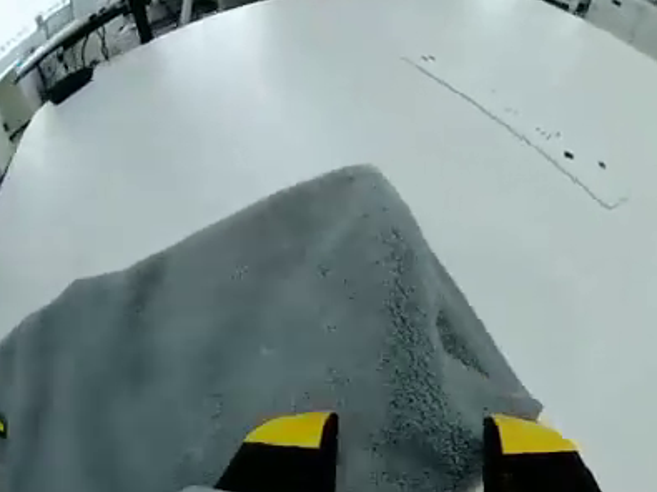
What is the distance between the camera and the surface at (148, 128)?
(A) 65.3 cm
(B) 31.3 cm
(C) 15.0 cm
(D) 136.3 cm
B
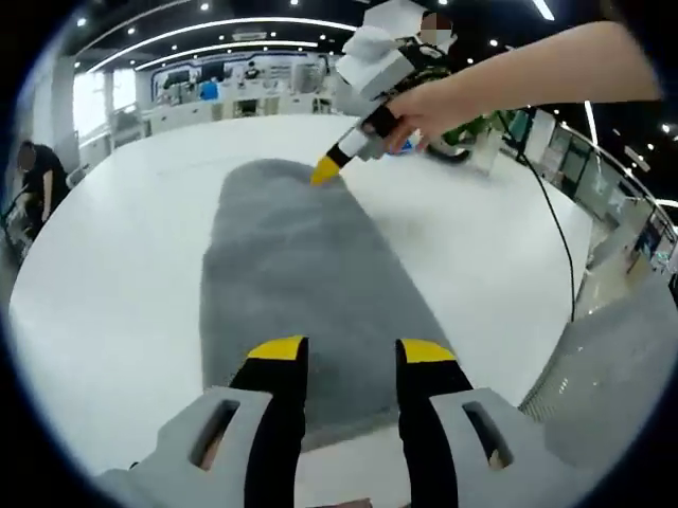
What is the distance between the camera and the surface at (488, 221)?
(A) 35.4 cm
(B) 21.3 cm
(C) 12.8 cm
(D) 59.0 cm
A
